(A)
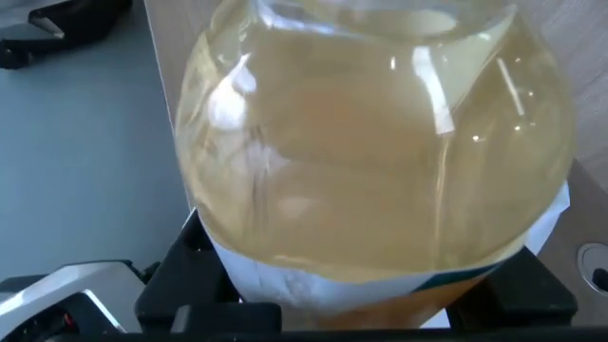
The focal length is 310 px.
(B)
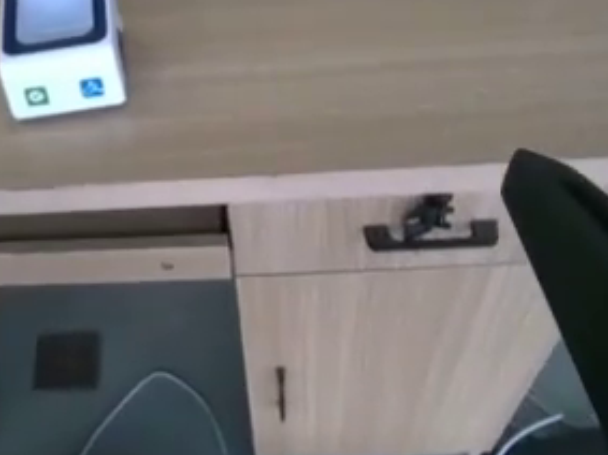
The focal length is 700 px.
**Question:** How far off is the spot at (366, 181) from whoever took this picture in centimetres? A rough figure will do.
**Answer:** 54cm.

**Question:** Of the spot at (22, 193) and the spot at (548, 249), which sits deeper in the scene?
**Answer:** The spot at (22, 193).

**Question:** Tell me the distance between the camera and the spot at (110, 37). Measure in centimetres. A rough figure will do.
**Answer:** 52cm.

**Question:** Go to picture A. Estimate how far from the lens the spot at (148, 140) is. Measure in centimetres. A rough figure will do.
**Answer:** 107cm.

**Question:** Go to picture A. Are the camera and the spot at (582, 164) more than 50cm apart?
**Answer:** No.

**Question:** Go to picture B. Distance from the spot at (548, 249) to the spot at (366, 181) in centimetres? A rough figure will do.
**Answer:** 42cm.

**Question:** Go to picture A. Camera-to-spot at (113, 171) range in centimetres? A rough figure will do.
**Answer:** 100cm.

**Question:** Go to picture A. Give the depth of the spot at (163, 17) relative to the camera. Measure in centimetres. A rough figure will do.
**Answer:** 42cm.

